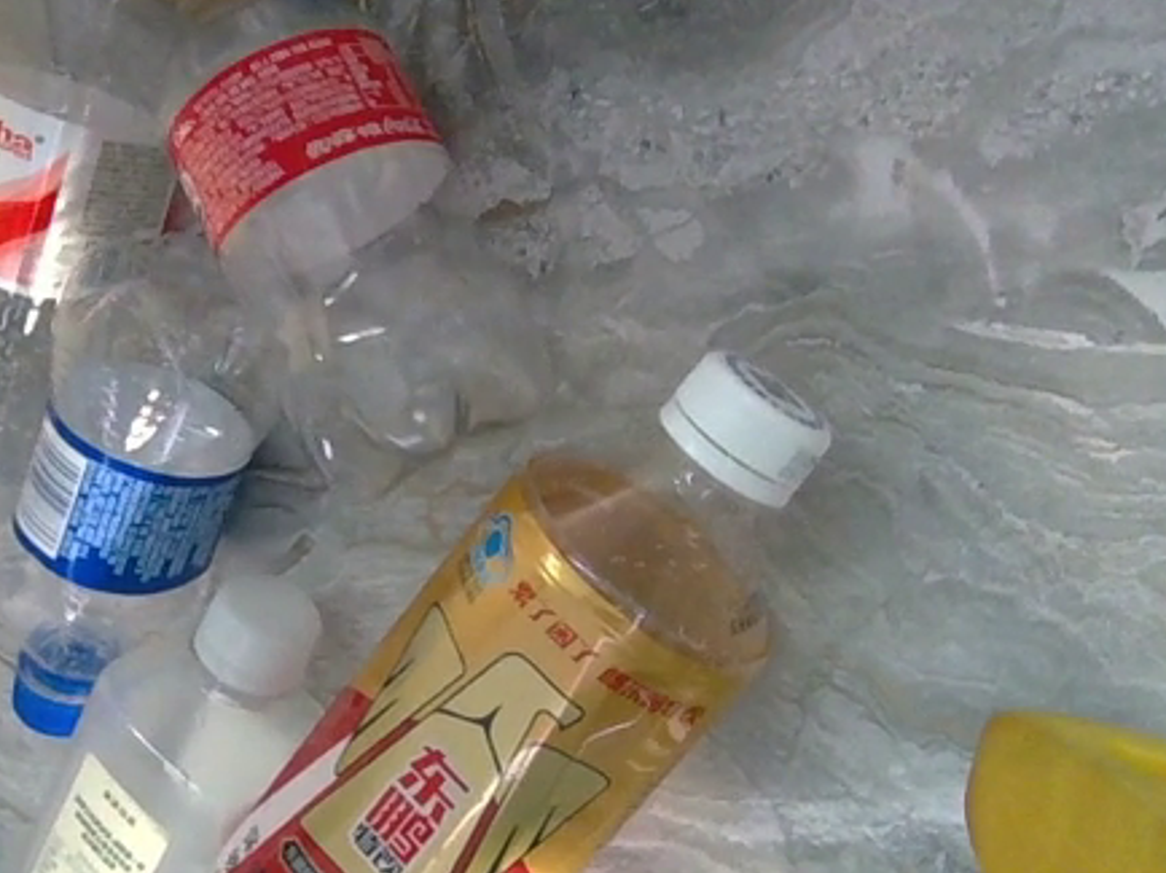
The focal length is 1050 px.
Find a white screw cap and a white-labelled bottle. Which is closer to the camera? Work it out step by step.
White screw cap: at (732, 415), depth ≈ 20.1 cm
White-labelled bottle: at (41, 151), depth ≈ 26.9 cm
Compare the depths: 20.1 < 26.9
Closer: white screw cap
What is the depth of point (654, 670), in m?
0.20
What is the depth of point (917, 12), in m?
0.22
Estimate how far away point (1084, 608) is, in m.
0.21
